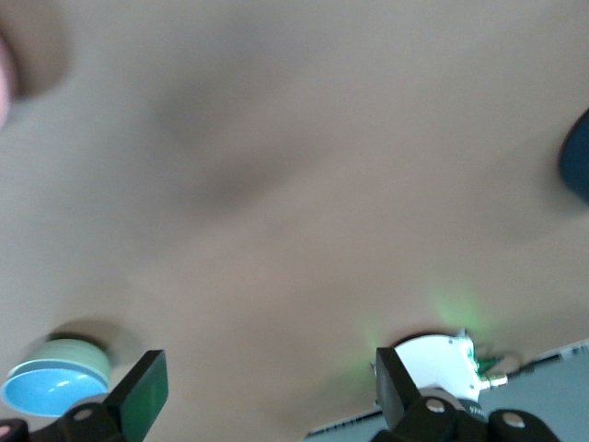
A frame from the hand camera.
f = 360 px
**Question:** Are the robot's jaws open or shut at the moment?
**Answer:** The gripper is open, with its two black fingers well apart.

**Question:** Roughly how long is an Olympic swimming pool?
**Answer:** 50 metres

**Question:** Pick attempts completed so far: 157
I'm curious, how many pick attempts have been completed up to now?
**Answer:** So far, 157 pick attempts have been completed.

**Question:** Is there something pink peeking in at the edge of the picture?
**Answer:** Yes, at the left edge.

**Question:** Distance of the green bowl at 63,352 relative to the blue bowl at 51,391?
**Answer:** approx. 10.2 cm

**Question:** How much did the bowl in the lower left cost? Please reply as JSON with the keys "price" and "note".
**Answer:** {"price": null, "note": "The photo can't show what the bowl cost, so I can't tell."}

